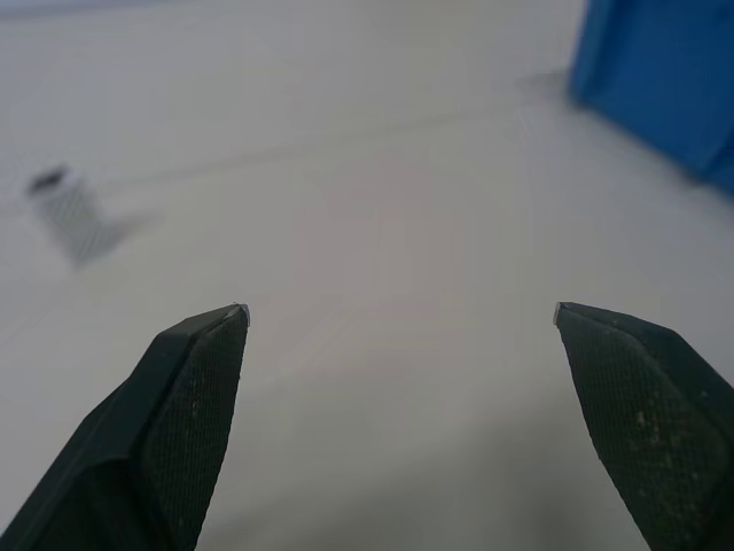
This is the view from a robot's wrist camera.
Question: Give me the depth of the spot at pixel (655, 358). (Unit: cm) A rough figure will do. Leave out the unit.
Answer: 7

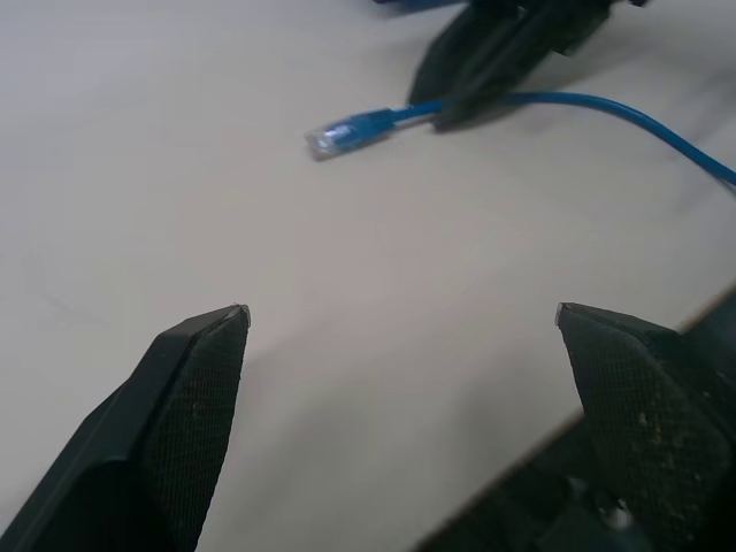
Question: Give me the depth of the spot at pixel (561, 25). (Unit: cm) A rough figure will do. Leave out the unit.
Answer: 19

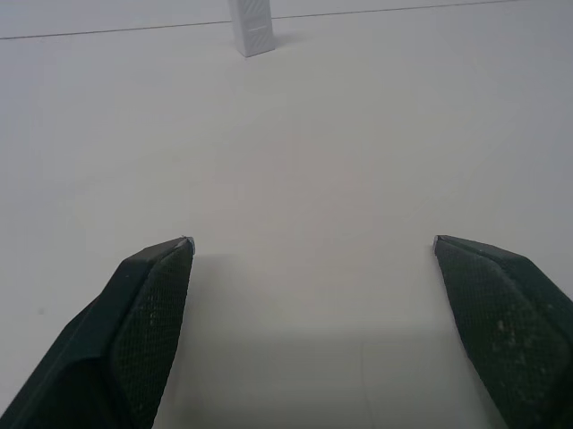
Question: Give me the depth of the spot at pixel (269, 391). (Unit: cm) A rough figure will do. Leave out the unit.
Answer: 8

